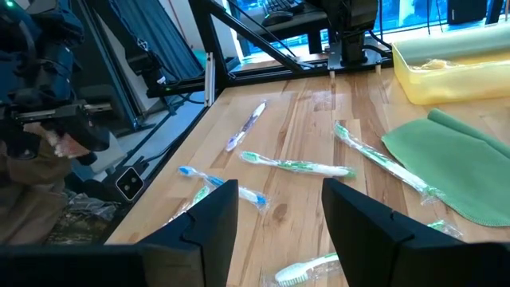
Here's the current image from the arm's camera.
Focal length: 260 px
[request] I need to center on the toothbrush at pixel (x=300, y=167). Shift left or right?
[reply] right
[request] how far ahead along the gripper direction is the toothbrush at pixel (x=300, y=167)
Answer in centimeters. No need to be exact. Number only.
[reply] 26
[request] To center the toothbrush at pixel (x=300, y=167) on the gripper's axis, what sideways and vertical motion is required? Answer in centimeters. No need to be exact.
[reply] right: 5, down: 12
